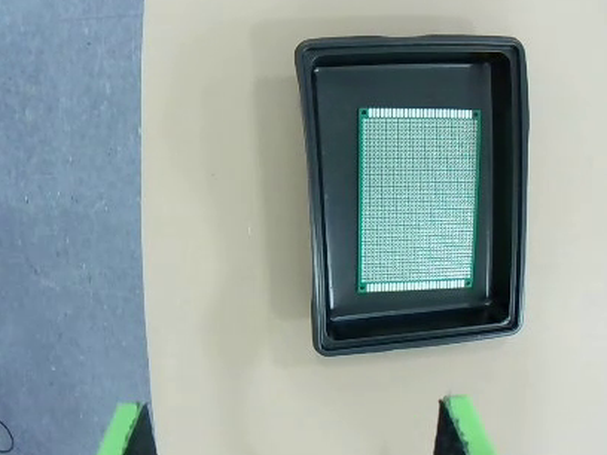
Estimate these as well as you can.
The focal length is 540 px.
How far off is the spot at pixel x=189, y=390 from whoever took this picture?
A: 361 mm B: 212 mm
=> A
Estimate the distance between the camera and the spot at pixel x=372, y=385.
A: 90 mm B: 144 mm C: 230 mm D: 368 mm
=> D
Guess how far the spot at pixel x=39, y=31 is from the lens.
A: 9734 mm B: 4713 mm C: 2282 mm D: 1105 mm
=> D
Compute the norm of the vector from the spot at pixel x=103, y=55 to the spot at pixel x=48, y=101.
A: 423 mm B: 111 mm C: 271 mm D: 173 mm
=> D
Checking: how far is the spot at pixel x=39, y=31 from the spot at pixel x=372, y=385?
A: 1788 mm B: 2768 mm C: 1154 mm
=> C
